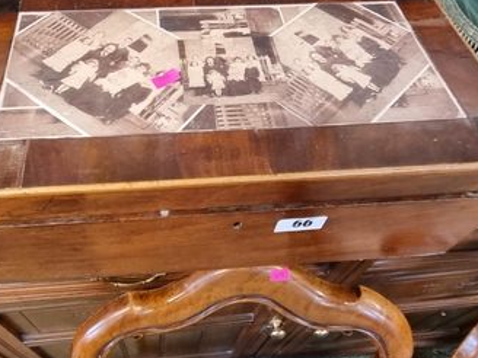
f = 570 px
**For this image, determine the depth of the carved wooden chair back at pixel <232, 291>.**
about 73.9 cm

